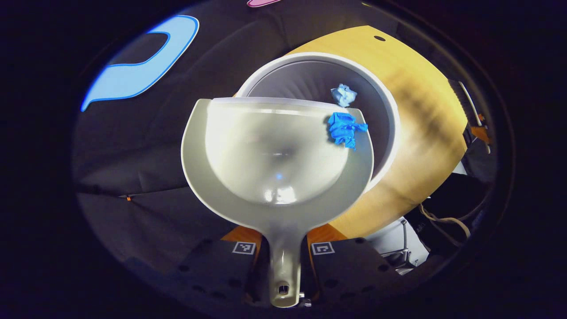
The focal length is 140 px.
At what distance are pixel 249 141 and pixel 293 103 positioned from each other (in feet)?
0.22

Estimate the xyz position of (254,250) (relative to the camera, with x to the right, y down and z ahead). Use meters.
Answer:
(-0.017, 0.060, 0.067)

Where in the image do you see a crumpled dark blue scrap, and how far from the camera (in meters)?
[345, 129], 0.136 meters

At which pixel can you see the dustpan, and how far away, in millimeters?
(248, 150), 146 millimeters

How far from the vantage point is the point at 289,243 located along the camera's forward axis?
0.09m

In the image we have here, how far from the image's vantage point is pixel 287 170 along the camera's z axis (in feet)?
0.48

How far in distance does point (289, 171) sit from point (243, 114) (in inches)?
3.37

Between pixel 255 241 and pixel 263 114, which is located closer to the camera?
pixel 255 241

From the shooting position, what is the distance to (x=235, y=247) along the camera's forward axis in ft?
0.22

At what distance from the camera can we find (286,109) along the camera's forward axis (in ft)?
0.47

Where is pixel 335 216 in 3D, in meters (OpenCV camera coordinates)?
(0.045, 0.053, 0.108)

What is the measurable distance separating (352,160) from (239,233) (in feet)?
0.45

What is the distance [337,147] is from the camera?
0.487 feet

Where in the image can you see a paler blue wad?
(343, 95)

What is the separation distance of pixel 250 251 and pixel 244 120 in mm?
136

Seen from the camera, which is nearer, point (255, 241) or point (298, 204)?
point (255, 241)

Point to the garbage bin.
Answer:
(387, 110)

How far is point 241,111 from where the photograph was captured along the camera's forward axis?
141 mm

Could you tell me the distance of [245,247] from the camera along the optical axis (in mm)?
69

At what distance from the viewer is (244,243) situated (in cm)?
7.4
